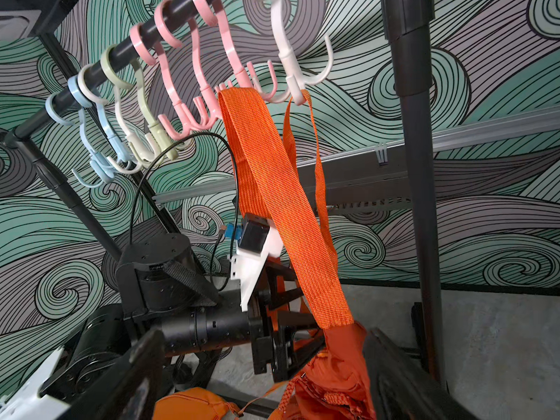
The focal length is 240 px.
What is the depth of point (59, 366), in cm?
23.5
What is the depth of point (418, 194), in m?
0.239
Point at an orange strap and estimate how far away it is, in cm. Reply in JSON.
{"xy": [269, 188], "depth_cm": 21.0}
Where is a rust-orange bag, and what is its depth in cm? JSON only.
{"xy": [340, 398], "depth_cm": 30.2}
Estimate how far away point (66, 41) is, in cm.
71.6
